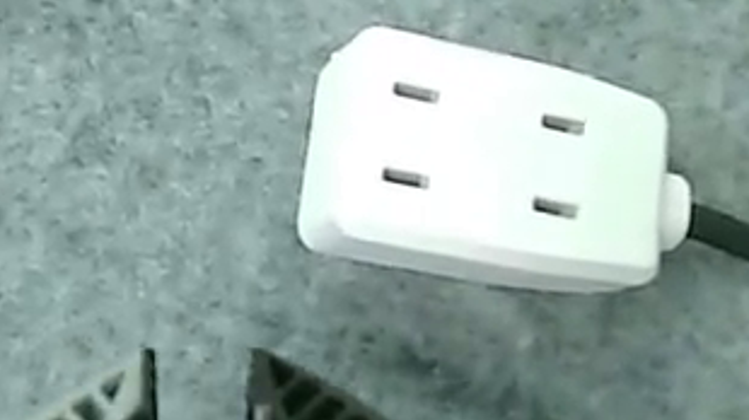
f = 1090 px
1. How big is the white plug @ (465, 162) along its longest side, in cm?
It measures roughly 5.7 centimetres.
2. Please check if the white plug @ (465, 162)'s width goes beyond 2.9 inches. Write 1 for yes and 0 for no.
0
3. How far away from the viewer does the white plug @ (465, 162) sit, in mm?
About 147 millimetres.
